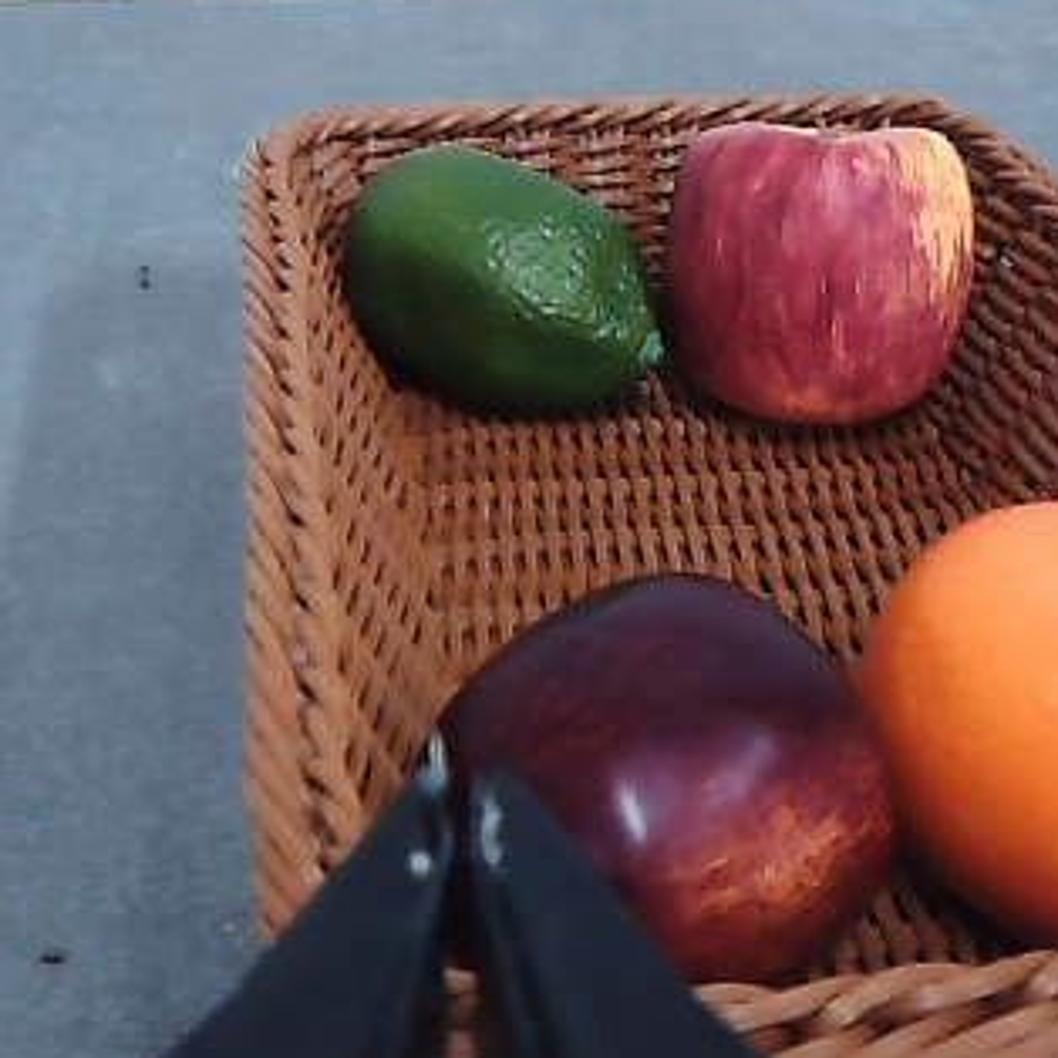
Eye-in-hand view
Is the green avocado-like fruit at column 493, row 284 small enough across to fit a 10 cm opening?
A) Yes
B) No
A

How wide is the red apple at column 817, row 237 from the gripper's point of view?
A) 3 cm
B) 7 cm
B

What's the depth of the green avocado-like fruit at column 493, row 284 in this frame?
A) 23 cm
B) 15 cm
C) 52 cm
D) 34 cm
D

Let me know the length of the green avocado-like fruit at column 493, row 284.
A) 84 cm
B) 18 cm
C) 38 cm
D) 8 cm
D

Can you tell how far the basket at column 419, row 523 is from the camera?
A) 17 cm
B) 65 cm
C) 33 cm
C

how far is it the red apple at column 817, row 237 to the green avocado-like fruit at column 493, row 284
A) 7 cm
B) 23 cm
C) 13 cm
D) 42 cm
A

